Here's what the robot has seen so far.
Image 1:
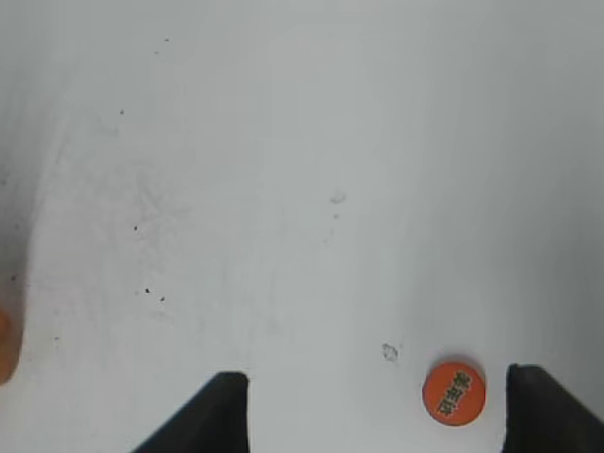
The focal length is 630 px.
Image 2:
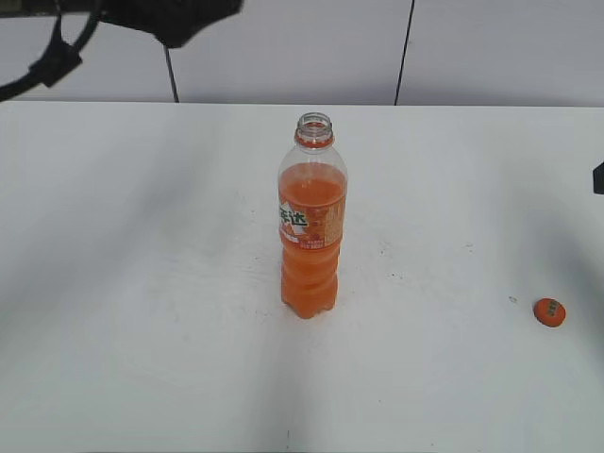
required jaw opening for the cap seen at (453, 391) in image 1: 0.028 m
